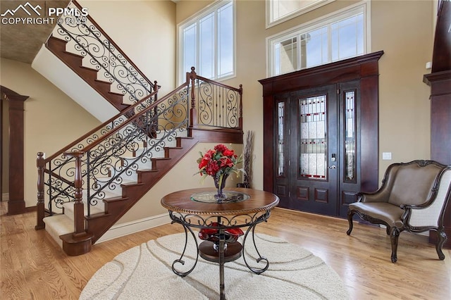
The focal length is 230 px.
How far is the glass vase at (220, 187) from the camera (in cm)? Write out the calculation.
Edges: (222, 173), (218, 201)
Real size ≈ 27.3 cm
Size in pixels = √((222 − 218)² + (201 − 173)²) = 28 px
Distance from the camera = focal length × real size ÷ size in pixels = 230 × 27.3 ÷ 28 = 224.2 cm
